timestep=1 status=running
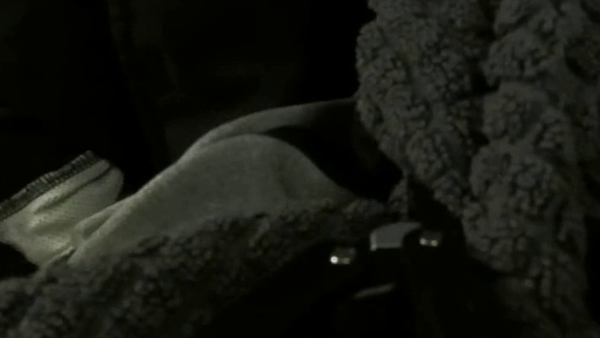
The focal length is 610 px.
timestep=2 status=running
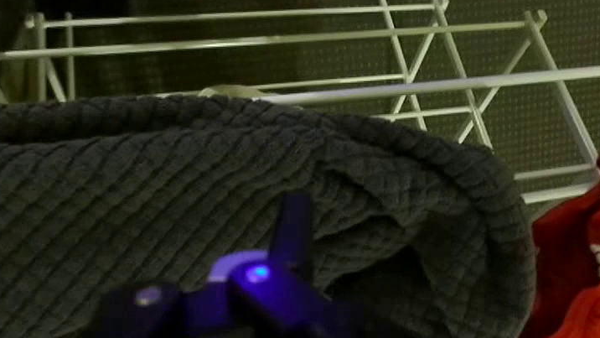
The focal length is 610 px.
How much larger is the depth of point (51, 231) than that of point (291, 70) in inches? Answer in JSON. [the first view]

{"result_in": 1.5}

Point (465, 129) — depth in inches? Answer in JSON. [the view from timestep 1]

{"result_in": 5.3}

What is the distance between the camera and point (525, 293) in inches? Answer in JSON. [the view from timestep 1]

{"result_in": 4.6}

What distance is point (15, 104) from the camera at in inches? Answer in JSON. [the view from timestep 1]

{"result_in": 10.2}

